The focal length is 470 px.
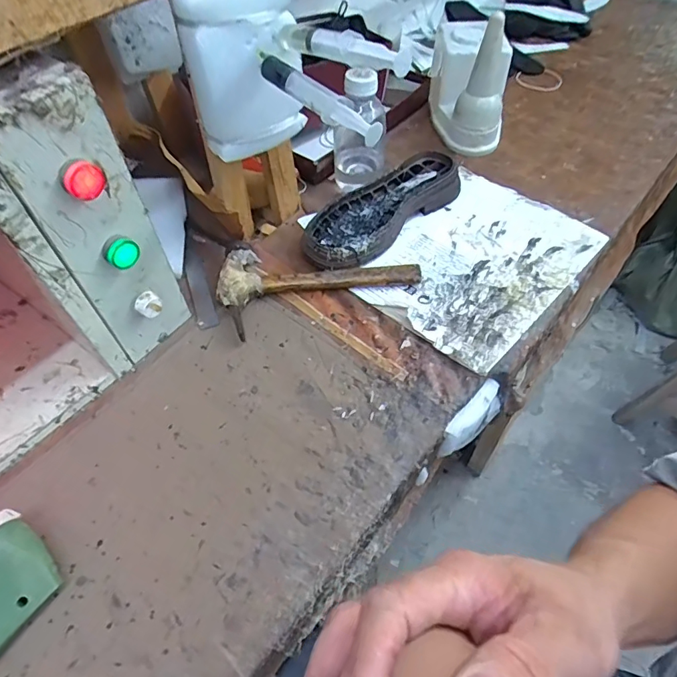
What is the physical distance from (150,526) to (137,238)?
0.27 meters

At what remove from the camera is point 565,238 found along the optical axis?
23.86 inches

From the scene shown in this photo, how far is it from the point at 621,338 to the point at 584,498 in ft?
1.62

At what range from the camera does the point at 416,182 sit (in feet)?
2.12

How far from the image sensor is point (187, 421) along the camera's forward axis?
0.48m

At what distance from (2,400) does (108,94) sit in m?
0.40

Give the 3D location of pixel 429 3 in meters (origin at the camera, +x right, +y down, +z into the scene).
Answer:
(0.188, -0.691, 0.976)

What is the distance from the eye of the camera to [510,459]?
1.14m

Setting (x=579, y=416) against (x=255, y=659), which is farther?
(x=579, y=416)

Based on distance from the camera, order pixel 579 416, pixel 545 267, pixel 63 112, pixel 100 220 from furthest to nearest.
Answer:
pixel 579 416
pixel 545 267
pixel 100 220
pixel 63 112

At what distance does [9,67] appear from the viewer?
0.33 meters

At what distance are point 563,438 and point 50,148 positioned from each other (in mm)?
1192

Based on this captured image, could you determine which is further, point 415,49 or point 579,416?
point 579,416

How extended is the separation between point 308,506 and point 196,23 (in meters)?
0.42

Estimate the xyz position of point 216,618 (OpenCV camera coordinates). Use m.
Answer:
(-0.097, 0.222, 0.375)

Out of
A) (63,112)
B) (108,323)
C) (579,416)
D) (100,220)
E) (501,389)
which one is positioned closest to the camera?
(63,112)

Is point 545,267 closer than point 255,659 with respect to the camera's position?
No

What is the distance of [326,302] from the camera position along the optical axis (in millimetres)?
565

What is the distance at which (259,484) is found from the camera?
1.436ft

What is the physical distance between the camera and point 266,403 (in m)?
0.49

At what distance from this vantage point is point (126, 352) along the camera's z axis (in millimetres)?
506

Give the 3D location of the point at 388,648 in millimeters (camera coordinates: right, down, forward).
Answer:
(17, 107, 163)

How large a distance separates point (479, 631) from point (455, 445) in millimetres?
312
